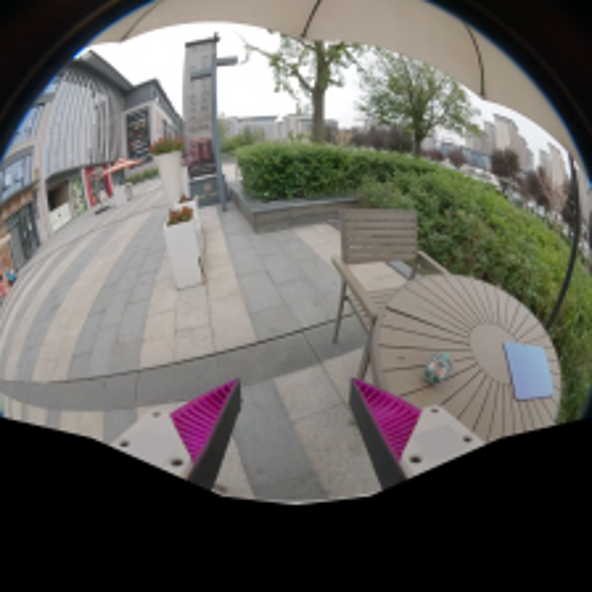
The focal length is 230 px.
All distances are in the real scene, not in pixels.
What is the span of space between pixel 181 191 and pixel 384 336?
4.99 m

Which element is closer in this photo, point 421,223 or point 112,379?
point 112,379

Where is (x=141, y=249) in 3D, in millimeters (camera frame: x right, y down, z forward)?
(-2343, -687, 2873)

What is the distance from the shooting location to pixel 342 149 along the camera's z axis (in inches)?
121.30

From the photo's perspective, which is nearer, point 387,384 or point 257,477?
point 387,384

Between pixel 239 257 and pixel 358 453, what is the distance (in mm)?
2270

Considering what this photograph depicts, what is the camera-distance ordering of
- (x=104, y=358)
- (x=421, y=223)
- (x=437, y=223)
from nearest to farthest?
(x=104, y=358) < (x=437, y=223) < (x=421, y=223)

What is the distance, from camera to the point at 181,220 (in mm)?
1859

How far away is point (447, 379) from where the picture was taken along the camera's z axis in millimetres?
413

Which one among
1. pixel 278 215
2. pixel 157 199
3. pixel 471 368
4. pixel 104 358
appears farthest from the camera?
pixel 157 199

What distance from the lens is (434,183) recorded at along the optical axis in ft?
8.12

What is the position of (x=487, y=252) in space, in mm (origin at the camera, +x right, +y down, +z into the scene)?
(1796, -402, 1569)

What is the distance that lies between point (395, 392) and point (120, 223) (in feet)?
20.71

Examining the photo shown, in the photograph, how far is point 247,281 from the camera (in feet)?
7.18

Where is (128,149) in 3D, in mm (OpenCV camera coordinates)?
(-6332, -5490, 5422)

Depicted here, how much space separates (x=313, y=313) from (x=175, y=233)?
54.57 inches

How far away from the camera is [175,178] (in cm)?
380.4

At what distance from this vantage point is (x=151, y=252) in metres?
2.76

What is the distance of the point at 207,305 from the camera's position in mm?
1901

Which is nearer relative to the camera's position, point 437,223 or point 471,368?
point 471,368

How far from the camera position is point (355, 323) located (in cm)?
171.3

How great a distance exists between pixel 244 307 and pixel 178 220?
3.371 feet

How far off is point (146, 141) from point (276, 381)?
9211 mm
